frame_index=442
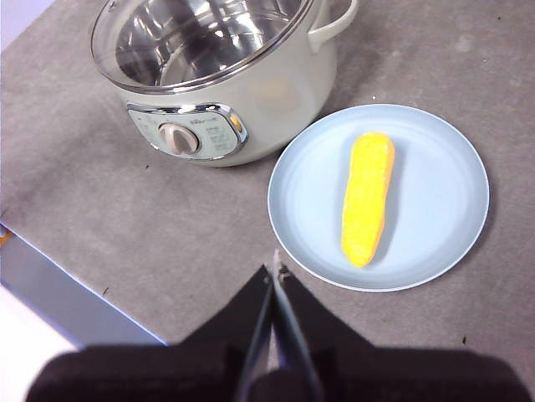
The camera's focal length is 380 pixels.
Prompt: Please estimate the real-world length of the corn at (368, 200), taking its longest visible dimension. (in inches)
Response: 5.1 inches

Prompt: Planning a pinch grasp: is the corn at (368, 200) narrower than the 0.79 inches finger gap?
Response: No

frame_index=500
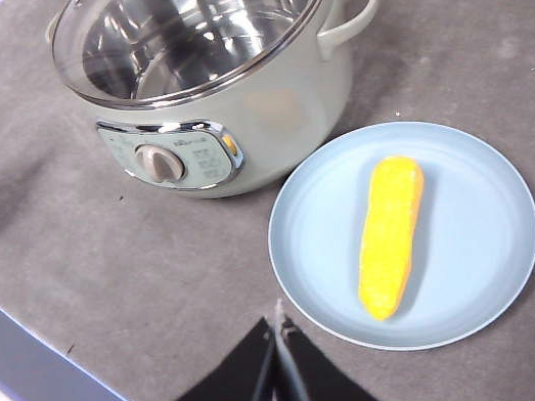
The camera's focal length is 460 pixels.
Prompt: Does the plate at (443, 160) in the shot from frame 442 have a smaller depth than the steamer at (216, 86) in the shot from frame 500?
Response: No

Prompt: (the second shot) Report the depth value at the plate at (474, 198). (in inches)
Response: 14.6 inches

